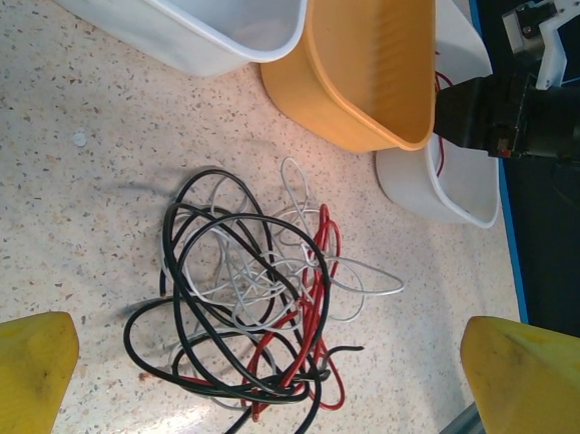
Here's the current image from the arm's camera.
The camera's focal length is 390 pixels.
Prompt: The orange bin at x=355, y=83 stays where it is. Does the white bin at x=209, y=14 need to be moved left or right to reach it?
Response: Right

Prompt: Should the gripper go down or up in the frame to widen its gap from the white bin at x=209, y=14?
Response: Down

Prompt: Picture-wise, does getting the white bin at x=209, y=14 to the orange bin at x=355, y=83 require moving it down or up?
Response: Down

